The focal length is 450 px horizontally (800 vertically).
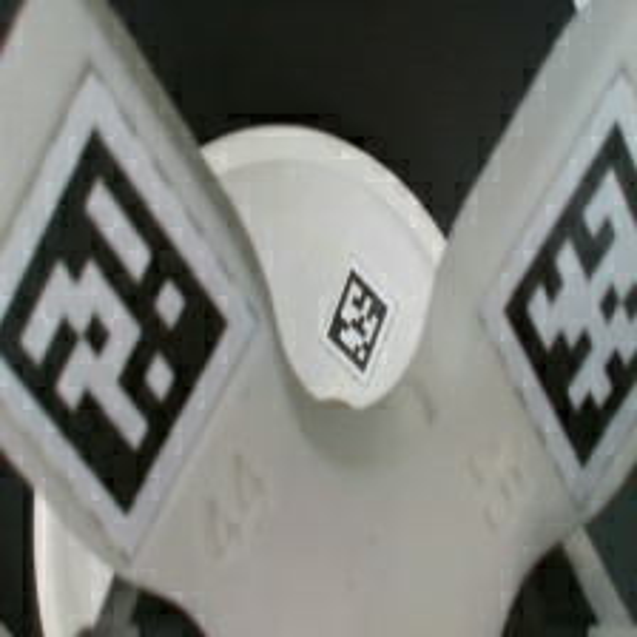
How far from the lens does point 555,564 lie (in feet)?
0.247

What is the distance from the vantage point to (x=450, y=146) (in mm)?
198

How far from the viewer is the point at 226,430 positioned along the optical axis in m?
0.060

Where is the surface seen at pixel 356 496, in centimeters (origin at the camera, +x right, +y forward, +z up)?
(0.5, 6.6, -1.5)

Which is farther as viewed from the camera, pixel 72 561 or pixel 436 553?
pixel 72 561

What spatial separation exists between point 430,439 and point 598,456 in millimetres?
26

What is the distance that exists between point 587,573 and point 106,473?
0.075 meters

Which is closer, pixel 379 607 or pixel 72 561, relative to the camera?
pixel 379 607

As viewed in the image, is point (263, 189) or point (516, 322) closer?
point (516, 322)

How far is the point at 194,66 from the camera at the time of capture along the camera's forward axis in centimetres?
17.9

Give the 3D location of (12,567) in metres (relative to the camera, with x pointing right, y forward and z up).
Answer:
(-0.136, 0.197, -0.063)

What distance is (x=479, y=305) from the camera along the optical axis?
2.42 inches

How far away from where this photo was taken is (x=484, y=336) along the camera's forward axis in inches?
2.45

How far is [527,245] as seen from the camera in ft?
0.199

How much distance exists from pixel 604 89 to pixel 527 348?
0.021 metres

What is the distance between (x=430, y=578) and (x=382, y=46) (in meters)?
0.147

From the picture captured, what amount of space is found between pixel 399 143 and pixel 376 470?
5.59 inches

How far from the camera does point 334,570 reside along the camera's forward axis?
0.067 meters

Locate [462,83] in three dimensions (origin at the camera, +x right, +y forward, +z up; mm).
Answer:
(60, 195, 56)

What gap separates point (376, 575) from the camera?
6.8cm
